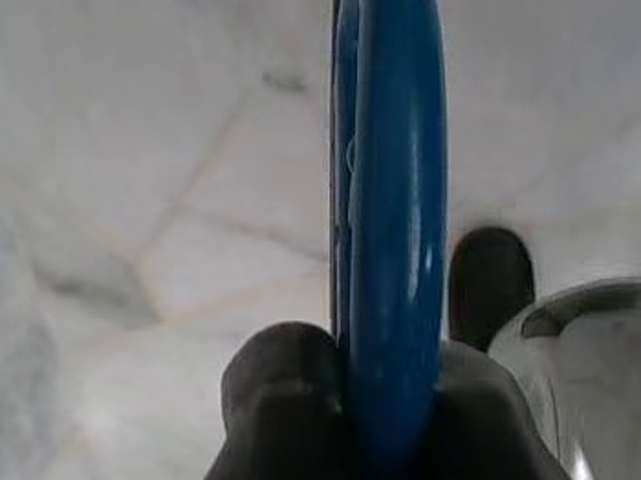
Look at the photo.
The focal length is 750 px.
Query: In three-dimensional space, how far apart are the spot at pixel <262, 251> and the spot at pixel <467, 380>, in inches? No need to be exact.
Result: about 23 inches
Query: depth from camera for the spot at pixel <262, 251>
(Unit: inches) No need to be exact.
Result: about 25 inches
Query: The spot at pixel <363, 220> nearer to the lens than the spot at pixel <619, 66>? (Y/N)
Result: Y
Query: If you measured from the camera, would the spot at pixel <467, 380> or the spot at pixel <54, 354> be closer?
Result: the spot at pixel <467, 380>
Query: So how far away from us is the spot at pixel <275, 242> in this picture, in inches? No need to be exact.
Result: about 25 inches
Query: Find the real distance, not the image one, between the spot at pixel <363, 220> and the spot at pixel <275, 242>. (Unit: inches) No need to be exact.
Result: about 23 inches
